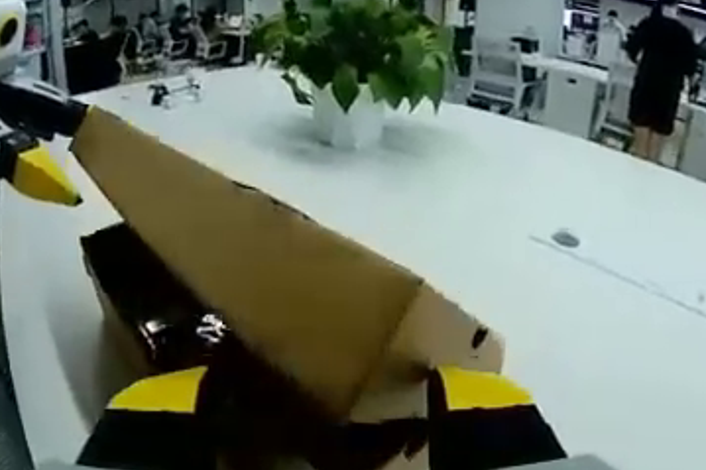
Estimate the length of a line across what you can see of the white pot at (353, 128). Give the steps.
Real span ~ 13.7 cm
Edges: (313, 117), (384, 117)
Span in the image = 384 - 313 = 71 px
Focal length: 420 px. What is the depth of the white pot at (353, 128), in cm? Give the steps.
Distance = focal length * real span / span in the image = 420 * 13.7 / 71 = 81.0 cm
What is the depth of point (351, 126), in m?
0.768
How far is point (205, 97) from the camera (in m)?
1.249
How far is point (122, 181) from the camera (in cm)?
18.8
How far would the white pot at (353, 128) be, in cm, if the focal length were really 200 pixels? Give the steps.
Distance = focal length * real span / span in the image = 200 * 13.7 / 71 = 38.6 cm
